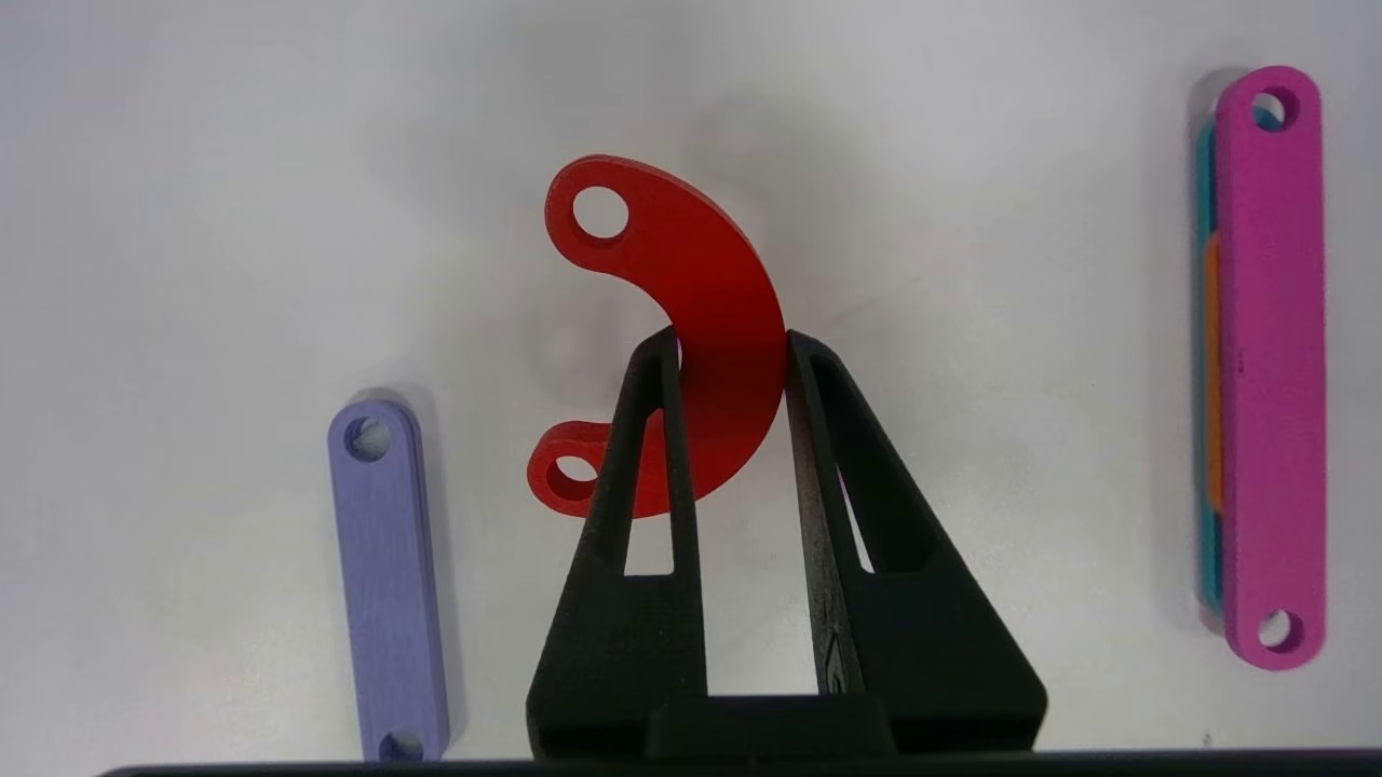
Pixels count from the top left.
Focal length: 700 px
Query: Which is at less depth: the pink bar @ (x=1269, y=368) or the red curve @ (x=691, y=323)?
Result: the red curve
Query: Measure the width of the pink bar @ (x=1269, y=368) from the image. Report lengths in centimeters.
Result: 2.2 cm
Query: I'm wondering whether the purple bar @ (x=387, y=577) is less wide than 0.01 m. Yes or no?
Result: no
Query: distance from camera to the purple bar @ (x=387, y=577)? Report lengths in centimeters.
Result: 15.6 cm
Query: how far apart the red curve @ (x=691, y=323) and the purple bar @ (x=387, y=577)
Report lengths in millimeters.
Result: 93 mm
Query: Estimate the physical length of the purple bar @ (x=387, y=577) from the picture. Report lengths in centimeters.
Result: 7.8 cm
